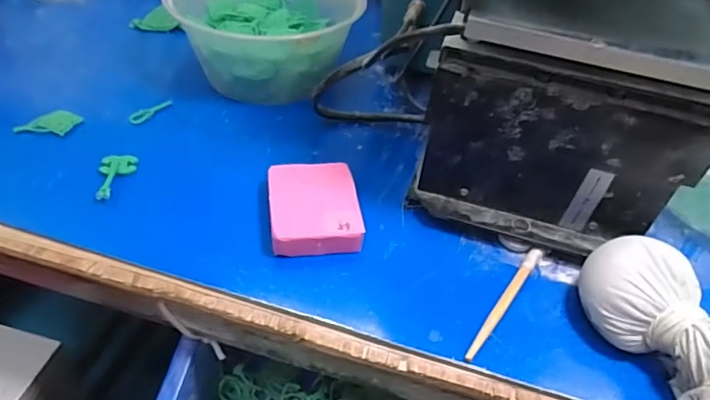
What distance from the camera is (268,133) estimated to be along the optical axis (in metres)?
0.411

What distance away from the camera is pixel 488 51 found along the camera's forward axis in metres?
0.263

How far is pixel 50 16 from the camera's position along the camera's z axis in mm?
531

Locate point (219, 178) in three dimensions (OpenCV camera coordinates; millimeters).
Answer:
(-100, -16, 371)

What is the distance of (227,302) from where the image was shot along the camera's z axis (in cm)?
29.5

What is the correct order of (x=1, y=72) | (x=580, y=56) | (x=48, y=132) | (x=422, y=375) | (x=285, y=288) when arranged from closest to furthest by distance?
(x=580, y=56) → (x=422, y=375) → (x=285, y=288) → (x=48, y=132) → (x=1, y=72)

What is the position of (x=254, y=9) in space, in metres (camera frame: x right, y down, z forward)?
(-0.094, -0.179, 0.470)

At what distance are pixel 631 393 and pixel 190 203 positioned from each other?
0.293m

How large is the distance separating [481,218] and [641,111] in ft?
0.375

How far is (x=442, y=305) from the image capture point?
301 mm

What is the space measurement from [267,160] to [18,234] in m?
0.170

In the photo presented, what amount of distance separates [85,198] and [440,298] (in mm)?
243

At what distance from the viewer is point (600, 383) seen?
0.275 m

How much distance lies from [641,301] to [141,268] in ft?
0.936

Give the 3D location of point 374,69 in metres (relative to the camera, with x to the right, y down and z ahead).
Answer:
(0.019, -0.129, 0.498)

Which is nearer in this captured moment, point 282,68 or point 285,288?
point 285,288

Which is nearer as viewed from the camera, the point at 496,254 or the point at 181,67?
the point at 496,254

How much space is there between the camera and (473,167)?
32.6cm

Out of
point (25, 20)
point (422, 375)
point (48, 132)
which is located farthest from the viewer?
point (25, 20)

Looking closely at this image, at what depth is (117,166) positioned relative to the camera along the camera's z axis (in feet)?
1.175

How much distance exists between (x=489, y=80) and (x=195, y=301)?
21.2 centimetres

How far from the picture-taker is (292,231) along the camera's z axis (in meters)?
0.312
